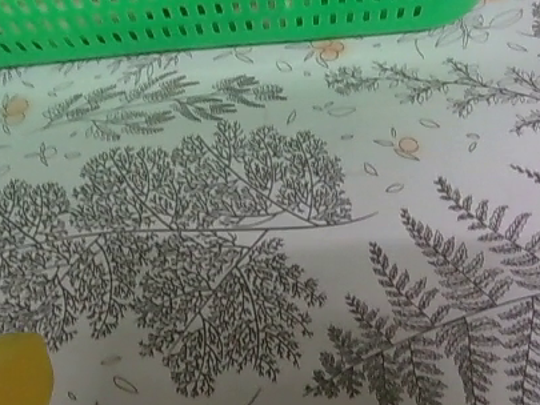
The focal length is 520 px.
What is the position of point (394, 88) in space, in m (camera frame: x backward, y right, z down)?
(-0.219, 0.054, -0.049)

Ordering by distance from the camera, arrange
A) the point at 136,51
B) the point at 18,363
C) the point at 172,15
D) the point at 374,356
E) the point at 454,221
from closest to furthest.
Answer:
the point at 18,363, the point at 374,356, the point at 454,221, the point at 172,15, the point at 136,51

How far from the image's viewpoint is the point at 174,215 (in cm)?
19.7

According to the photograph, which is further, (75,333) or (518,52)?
(518,52)

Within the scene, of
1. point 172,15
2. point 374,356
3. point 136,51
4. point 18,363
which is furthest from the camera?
point 136,51

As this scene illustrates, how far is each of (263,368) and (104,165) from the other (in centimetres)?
10.6

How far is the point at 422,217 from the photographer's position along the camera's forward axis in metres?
0.184

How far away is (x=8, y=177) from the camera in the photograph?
21.6cm

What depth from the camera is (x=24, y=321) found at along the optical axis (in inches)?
7.13

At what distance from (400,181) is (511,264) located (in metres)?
0.048

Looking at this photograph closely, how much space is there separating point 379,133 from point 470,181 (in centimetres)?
4.0

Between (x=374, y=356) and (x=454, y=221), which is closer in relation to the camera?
(x=374, y=356)

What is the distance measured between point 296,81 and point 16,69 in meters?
0.137

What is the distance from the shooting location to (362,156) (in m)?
0.201

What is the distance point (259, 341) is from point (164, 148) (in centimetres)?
9.1

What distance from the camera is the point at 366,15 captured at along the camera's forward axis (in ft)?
0.727

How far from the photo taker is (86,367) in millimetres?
170

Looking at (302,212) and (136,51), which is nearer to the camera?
(302,212)

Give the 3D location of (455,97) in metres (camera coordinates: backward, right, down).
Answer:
(-0.212, 0.078, -0.044)

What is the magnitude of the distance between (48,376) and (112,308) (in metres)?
0.080

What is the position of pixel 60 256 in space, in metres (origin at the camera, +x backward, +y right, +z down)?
(-0.193, -0.075, 0.019)

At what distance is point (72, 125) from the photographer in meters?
0.228

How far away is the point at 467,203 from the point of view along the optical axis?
0.185m
